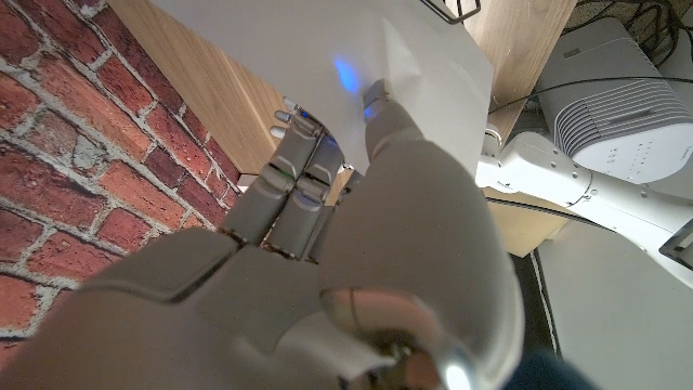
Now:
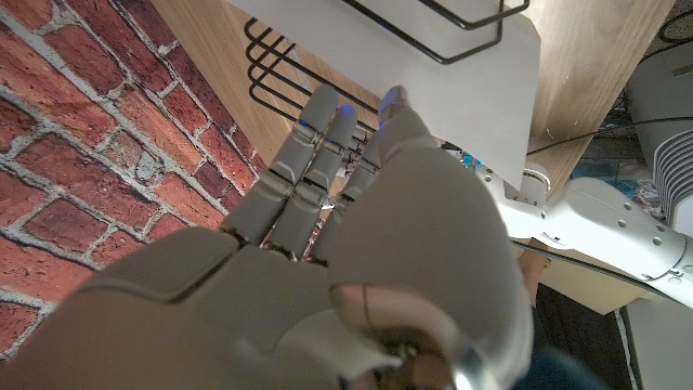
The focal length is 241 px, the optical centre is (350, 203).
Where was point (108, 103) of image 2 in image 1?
[24, 74]
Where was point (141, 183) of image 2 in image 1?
[81, 174]
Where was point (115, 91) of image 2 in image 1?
[30, 60]
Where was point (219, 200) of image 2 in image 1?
[175, 190]
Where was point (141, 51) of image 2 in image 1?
[59, 10]
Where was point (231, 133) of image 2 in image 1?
[181, 114]
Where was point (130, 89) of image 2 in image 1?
[51, 58]
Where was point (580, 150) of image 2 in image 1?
[517, 112]
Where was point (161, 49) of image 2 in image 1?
[85, 10]
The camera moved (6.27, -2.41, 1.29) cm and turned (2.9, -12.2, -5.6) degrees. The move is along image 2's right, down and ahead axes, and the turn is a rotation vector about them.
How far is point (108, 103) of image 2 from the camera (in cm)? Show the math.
Match in image 1: (24, 74)
Lens distortion: small, but non-square pixels can throw off triangulation
Depth by eye ≈ 40.3 cm
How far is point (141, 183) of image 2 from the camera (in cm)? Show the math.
Match in image 1: (81, 174)
Lens distortion: small
With the camera's turn undone = (81, 174) rotated by (-2.9, 12.2, 5.6) degrees = (179, 171)
Disparity in x = 179 − 141 = 38 px
Pixels from centre = 179 − 350 = -171 px
Depth = (focal length × move right − pixels from centre × move ahead) ÷ disparity = (241 × 6.27 − (-171) × 1.29) ÷ 38 = (1511.07 − (-220.59)) ÷ 38 = 1731.66 ÷ 38 = 45.6 cm
